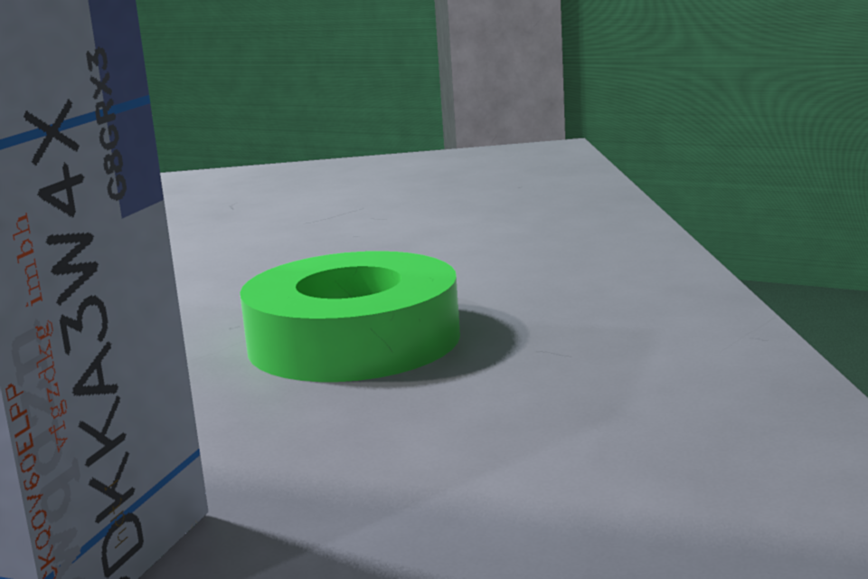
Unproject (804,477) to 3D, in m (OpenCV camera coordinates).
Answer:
(0.081, 0.041, 0.259)

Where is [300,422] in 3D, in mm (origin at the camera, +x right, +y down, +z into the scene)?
(-35, 35, 305)

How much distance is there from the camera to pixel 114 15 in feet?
0.723

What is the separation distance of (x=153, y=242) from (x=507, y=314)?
0.161 meters

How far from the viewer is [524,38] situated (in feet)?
8.701

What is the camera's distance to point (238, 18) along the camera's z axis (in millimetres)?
3317

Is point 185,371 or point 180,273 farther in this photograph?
point 180,273

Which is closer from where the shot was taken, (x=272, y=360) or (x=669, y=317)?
(x=272, y=360)

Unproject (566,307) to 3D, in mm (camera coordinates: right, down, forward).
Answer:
(42, 6, 377)

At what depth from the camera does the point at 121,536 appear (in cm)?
23.0

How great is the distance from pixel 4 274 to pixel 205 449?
0.108 metres

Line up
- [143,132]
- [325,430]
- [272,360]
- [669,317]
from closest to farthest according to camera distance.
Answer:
1. [143,132]
2. [325,430]
3. [272,360]
4. [669,317]

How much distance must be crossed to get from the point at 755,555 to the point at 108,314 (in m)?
0.133

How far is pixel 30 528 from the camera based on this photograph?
20.4 cm

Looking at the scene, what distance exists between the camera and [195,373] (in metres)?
0.344

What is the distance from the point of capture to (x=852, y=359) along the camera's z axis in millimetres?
2317

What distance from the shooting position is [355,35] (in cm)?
314.7

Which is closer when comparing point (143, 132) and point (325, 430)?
point (143, 132)

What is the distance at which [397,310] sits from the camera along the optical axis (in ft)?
1.075

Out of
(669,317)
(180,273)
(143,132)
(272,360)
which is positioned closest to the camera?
(143,132)

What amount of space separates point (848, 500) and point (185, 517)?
14.0 cm

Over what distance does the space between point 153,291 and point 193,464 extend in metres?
0.041
